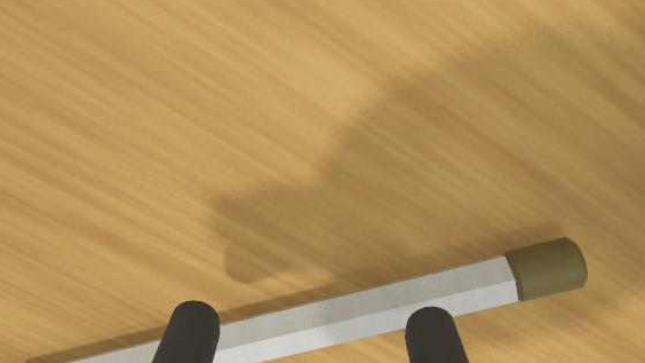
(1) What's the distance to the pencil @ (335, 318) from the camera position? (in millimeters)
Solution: Around 98 millimeters.
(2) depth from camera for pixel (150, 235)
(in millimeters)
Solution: Around 99 millimeters.
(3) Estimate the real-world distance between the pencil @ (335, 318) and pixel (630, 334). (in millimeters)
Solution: Around 63 millimeters.
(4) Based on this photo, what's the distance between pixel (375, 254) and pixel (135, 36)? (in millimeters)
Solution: Around 57 millimeters.
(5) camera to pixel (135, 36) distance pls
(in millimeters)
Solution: Around 85 millimeters.
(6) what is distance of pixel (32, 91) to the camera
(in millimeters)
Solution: Around 88 millimeters.
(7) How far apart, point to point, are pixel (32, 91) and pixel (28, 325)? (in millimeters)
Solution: Around 49 millimeters.
